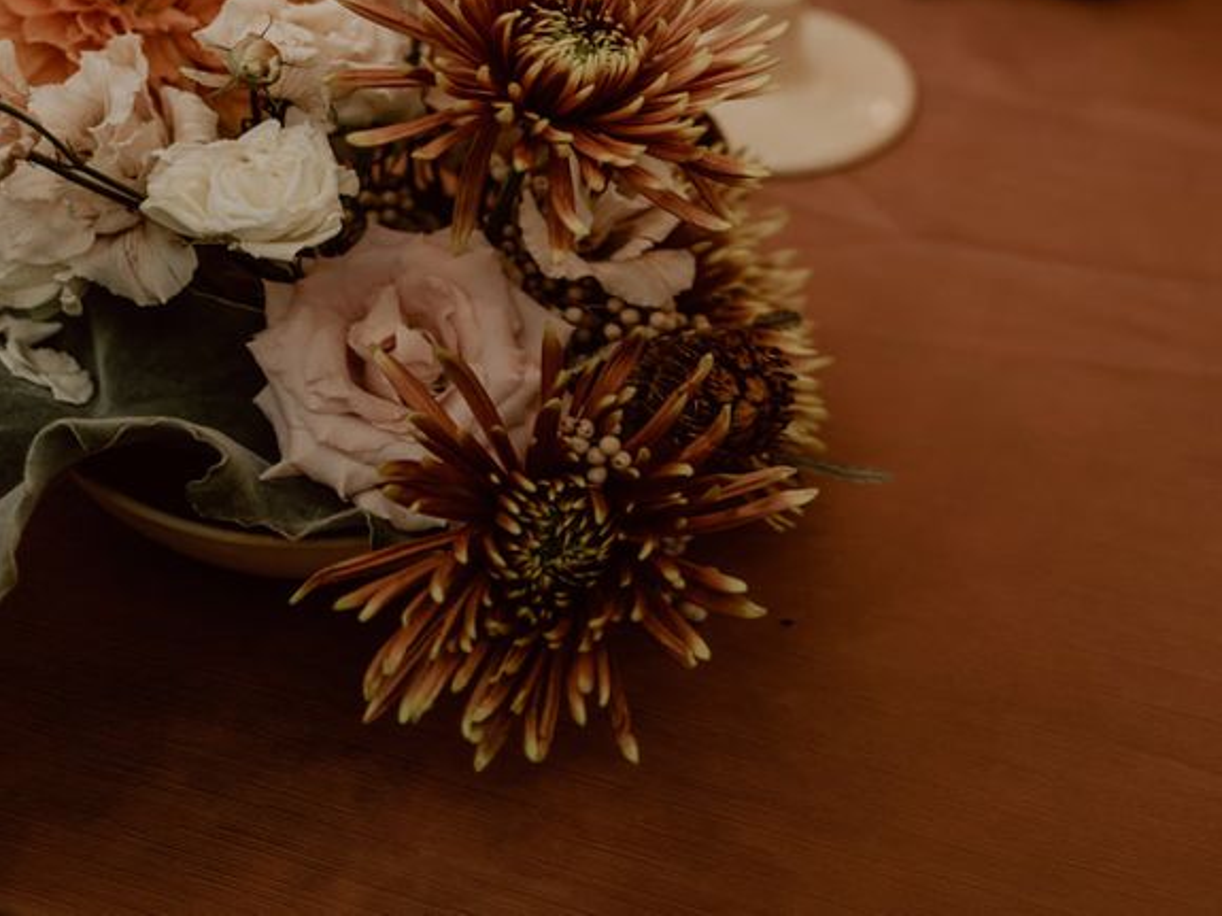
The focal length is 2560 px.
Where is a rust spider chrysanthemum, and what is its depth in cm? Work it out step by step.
Position in the image: (551, 555)
Edge pixels: (364, 687), (725, 423)
Size in pixels = √((725 − 364)² + (687 − 423)²) = 447 px
Real size ≈ 11.7 cm
Depth = focal length × real size / size in pixels = 2560 × 11.7 / 447 = 67.0 cm
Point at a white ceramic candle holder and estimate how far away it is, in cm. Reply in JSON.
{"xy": [819, 88], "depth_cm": 93.2}
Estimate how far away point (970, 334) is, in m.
0.83
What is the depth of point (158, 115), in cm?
70.1
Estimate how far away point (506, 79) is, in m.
0.67
